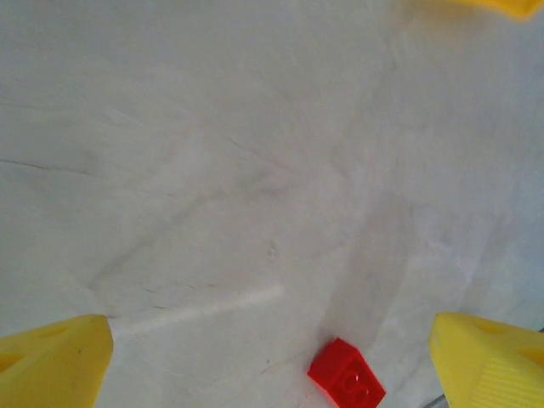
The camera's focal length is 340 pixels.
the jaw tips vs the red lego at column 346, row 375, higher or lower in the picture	higher
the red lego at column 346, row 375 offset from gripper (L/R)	1.9 inches right
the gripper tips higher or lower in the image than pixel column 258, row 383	higher
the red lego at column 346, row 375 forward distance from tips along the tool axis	2.7 inches
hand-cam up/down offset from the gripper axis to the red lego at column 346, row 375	4.4 inches down
